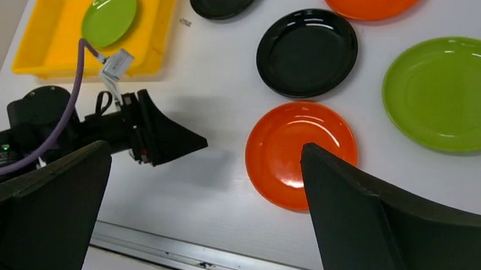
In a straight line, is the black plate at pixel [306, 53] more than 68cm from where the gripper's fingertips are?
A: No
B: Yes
A
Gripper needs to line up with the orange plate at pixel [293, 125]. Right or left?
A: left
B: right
B
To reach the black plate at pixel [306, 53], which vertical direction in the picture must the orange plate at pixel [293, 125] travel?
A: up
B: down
A
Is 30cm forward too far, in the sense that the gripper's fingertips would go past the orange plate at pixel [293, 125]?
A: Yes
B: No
A
